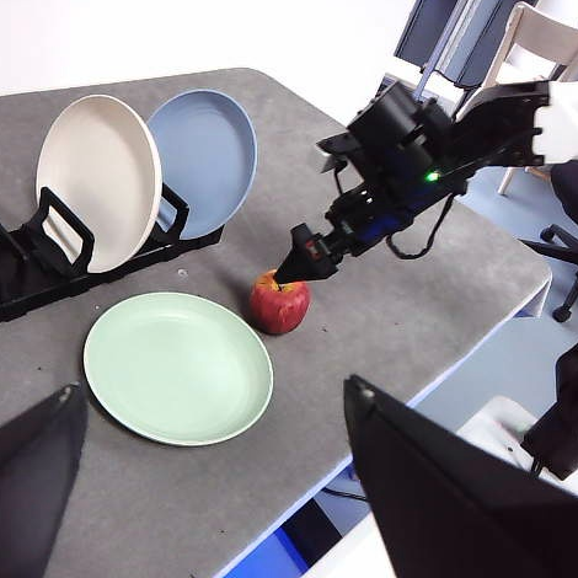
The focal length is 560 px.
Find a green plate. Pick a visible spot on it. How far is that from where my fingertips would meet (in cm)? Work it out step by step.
Where the fingertips would meet: pixel (216, 396), depth: about 13.3 cm
Green plate: pixel (176, 365), depth: about 60.0 cm
Ahead = object depth - fingertip depth = 60.0 - 13.3 = 46.7 cm
Right of the fingertips: about -4.3 cm
Down from the fingertips: about 6.2 cm
Straight-line distance = sqrt(ahead^2 + right^2 + down^2) = sqrt(46.7^2 + (-4.3)^2 + 6.2^2) = 47.3 cm
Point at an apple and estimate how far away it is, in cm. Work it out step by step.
Pixel: (277, 306)
Edge pixels: (251, 294), (304, 315)
Span in pixels = sqrt((304 - 251)^2 + (315 - 294)^2) = 57 px
Actual span: about 6.6 cm
Distance from the camera = focal length * actual span / span in pixels = 560 * 6.6 / 57 = 64.8 cm
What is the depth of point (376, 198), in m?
0.54
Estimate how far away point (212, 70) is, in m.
1.19
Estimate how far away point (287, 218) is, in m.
0.86
